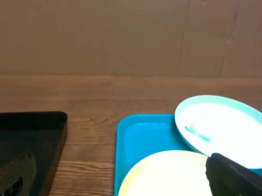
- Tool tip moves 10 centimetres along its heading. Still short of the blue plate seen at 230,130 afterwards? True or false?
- true
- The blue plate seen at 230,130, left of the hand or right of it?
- right
